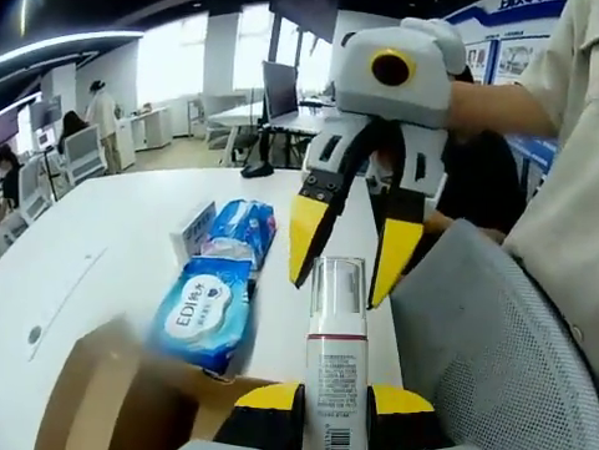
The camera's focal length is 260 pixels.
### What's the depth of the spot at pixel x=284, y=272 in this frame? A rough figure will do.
0.41 metres

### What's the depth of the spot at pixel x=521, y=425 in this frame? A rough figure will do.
0.11 metres

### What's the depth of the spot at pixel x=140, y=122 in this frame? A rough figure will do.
3.58 metres

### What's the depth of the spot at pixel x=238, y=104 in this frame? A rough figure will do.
4.00 metres

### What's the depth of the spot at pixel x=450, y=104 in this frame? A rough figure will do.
0.14 metres

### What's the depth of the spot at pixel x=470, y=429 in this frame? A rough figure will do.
0.16 metres

